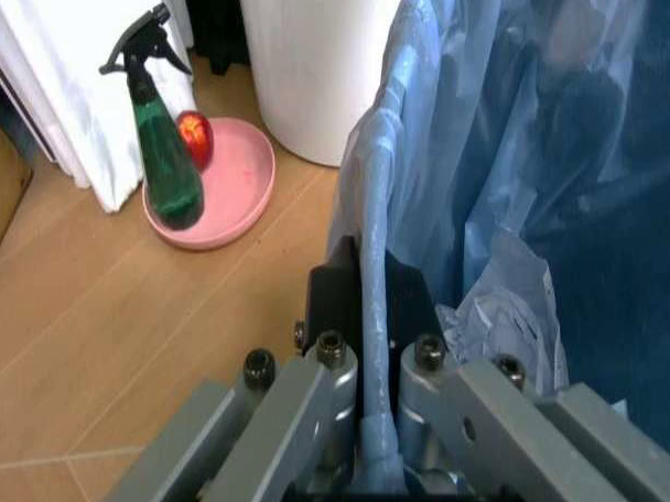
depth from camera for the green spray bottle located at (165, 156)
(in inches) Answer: About 18.9 in.
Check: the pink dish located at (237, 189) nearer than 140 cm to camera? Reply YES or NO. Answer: YES.
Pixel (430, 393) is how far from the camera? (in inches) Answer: About 3.3 in.
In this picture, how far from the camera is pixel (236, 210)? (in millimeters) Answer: About 556 mm.
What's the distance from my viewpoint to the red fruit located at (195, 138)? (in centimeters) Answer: About 54.3 cm.
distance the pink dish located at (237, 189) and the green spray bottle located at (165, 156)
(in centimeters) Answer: About 12.1 cm.
